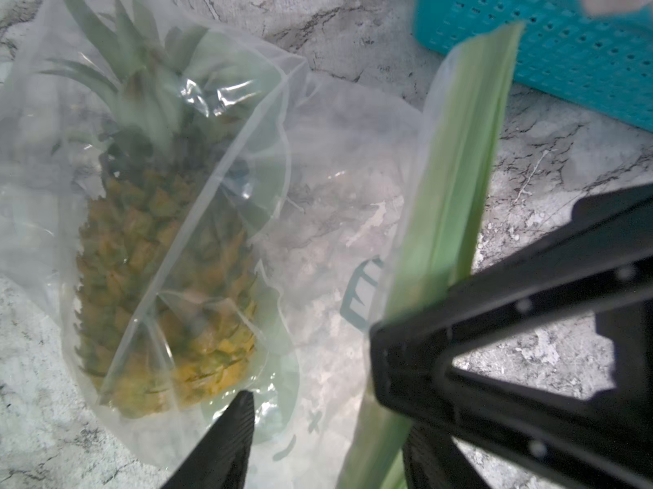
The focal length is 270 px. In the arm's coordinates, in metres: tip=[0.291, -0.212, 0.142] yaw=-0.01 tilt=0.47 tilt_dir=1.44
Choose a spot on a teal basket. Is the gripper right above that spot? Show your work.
Teal basket: pixel (605, 63)
Where the gripper would land: (312, 312)
Offset right in the picture ~ 0.189 m
Offset up in the picture ~ 0.163 m
Picture right, in the arm's axes = (cos(yaw), sin(yaw)) = (cos(-0.01), sin(-0.01)) = (1.000, -0.010)
Picture up, in the arm's axes = (-sin(yaw), cos(yaw)) = (0.010, 1.000)
Move = offset right * picture right + offset up * picture up = 0.189 * (1.000, -0.010) + 0.163 * (0.010, 1.000) = (0.191, 0.161) m
New position = tip + move = (0.291, -0.212) + (0.191, 0.161) = (0.482, -0.051) m
Length of the move = sqrt(0.191**2 + 0.161**2) = 0.250 m
Lined up (within 0.02 m)? 0.250 >= 0.02, so no
